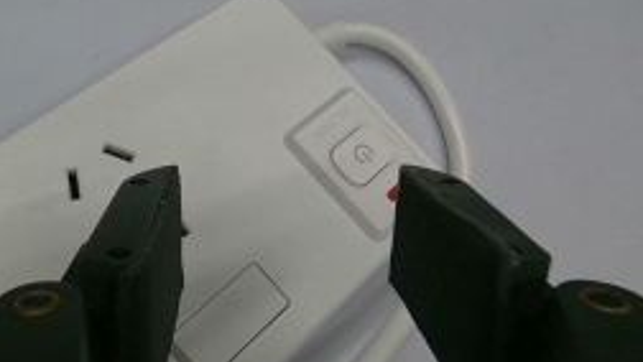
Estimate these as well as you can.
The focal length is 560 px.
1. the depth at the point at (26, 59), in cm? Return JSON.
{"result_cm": 16.0}
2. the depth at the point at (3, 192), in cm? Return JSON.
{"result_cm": 12.1}
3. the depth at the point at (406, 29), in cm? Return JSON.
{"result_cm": 20.9}
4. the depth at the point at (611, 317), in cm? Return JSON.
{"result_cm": 7.4}
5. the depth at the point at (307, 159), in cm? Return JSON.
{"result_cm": 14.8}
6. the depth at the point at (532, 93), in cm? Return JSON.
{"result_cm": 21.8}
